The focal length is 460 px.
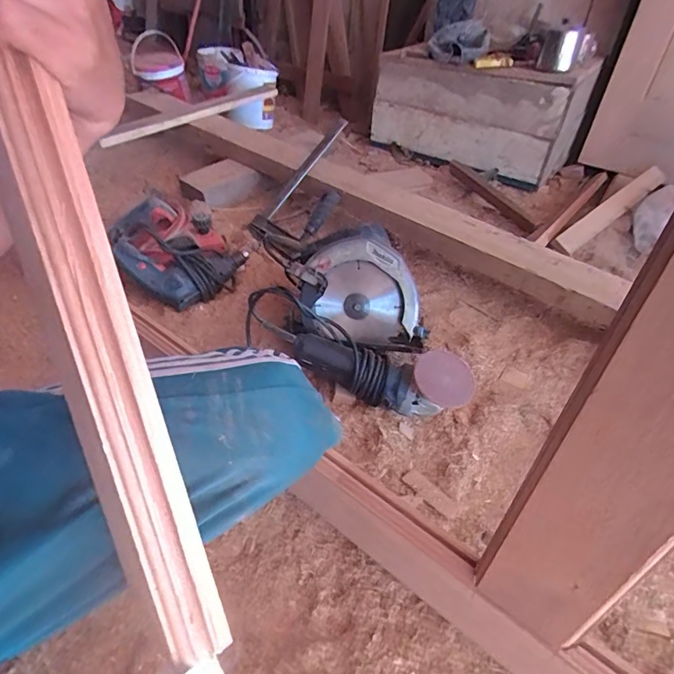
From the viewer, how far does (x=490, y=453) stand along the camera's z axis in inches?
27.56

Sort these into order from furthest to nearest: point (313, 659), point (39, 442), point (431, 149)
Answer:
point (431, 149)
point (313, 659)
point (39, 442)

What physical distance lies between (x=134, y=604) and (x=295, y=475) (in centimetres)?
32.4

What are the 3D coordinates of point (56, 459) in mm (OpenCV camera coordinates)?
(-204, 89, 331)

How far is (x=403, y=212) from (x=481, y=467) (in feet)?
1.761

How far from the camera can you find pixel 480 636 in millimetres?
473

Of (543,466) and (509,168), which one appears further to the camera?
(509,168)

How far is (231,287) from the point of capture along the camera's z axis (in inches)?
36.47

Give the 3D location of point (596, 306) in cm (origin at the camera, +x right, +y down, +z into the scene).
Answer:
(45.9, -5.3, 80.3)

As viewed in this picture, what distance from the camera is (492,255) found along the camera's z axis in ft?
2.873

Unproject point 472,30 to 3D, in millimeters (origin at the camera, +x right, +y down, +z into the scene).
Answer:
(326, -738, 1094)

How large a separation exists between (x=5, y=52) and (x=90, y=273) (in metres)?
0.112

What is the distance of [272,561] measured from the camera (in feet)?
1.880

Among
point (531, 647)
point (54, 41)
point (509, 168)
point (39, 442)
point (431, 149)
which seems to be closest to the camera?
point (54, 41)

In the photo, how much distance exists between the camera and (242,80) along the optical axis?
1.414 meters

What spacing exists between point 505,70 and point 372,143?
50.4 centimetres

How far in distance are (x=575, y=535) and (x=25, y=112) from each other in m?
0.439

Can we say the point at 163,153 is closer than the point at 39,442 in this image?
No

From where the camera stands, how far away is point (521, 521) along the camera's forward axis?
1.216 feet

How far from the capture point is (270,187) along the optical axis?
1.151 meters

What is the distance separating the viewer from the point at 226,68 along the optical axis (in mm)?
1471

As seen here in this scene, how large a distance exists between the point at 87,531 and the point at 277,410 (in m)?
0.154

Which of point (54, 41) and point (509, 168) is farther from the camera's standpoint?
point (509, 168)
